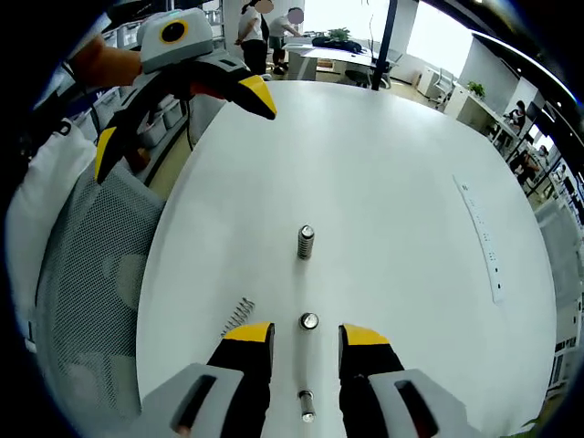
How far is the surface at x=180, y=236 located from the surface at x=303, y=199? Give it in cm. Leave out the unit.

18.5

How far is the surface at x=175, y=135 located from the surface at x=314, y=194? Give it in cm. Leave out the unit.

194.4

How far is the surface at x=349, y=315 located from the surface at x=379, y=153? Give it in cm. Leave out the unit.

29.9

